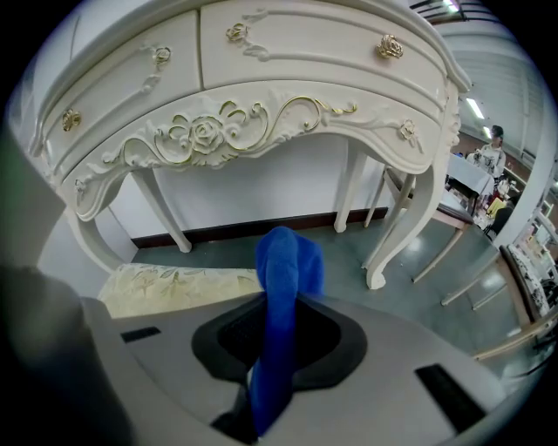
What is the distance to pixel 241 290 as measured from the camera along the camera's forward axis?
0.386 feet

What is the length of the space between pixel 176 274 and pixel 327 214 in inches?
29.88

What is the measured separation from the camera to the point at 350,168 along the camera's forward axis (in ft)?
1.673

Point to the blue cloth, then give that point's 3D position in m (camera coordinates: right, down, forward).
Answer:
(287,260), at (0.005, 0.029, 0.107)

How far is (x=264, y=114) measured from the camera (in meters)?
0.109

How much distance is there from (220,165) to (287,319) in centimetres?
17.1

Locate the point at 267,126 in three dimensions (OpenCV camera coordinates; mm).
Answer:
(-15, -104, 118)

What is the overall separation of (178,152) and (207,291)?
0.157 metres

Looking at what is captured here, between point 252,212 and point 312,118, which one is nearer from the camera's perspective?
point 312,118

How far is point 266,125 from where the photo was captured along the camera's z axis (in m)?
0.117

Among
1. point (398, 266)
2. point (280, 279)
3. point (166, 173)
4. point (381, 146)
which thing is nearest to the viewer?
point (280, 279)

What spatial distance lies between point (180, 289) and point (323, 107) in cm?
24.8

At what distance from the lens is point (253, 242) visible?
73.5 centimetres

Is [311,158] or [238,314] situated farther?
[311,158]

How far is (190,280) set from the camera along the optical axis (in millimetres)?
125

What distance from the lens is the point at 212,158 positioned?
0.131m

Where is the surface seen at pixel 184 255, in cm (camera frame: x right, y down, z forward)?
(-57.8, 17.7, 67.4)

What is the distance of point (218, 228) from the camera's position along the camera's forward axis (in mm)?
705
